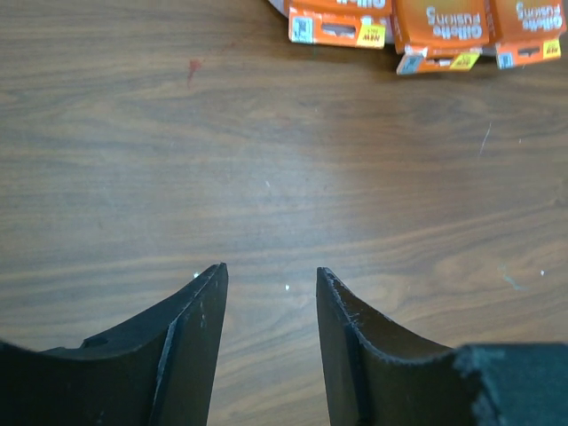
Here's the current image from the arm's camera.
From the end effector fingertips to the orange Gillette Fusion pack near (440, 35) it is 32 centimeters.
